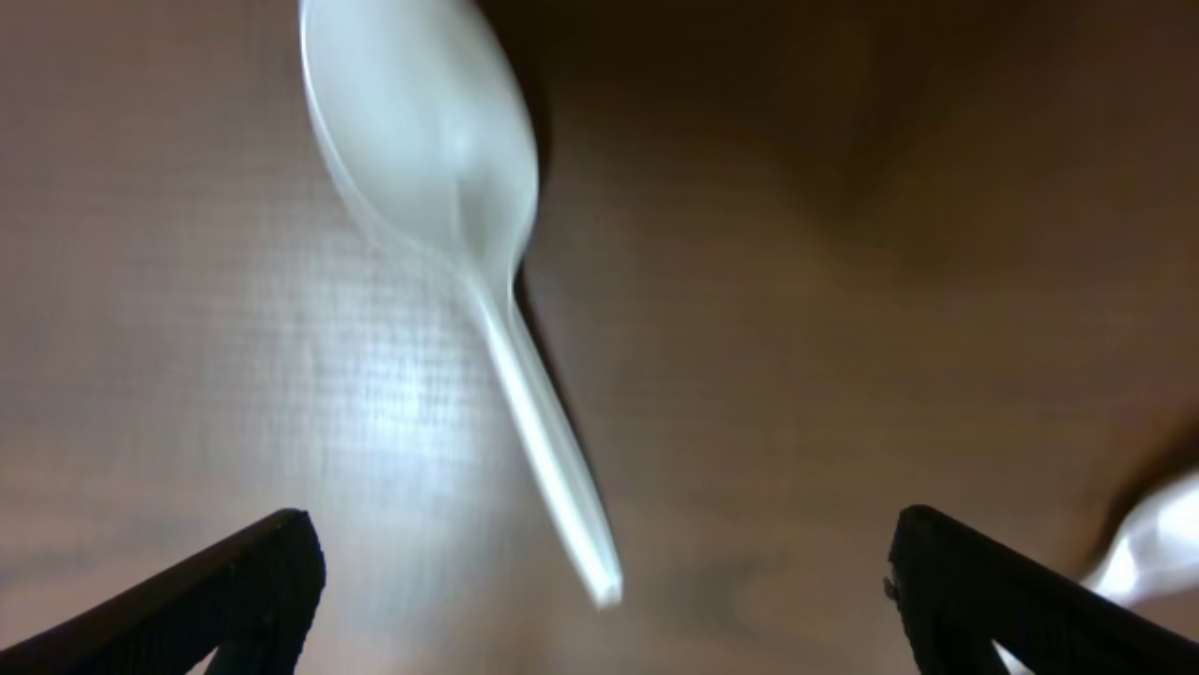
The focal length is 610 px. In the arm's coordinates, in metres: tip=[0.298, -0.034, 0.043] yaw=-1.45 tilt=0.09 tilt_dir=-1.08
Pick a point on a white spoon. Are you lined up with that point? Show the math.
White spoon: at (414, 94)
Going straight down, the gripper lands at: (574, 388)
Gap right in the picture: about -0.031 m
Gap up in the picture: about 0.066 m
Picture right, in the arm's axes = (cos(yaw), sin(yaw)) = (cos(-1.45), sin(-1.45)) = (0.121, -0.993)
Picture up, in the arm's axes = (-sin(yaw), cos(yaw)) = (0.993, 0.121)
Move = gap right * picture right + gap up * picture up = -0.031 * (0.121, -0.993) + 0.066 * (0.993, 0.121) = (0.062, 0.039) m
New position = tip + move = (0.298, -0.034) + (0.062, 0.039) = (0.360, 0.005) m
Distance to move = sqrt(0.062^2 + 0.039^2) = 0.073 m
Lined up (within 0.02 m)? 0.073 >= 0.02, so no
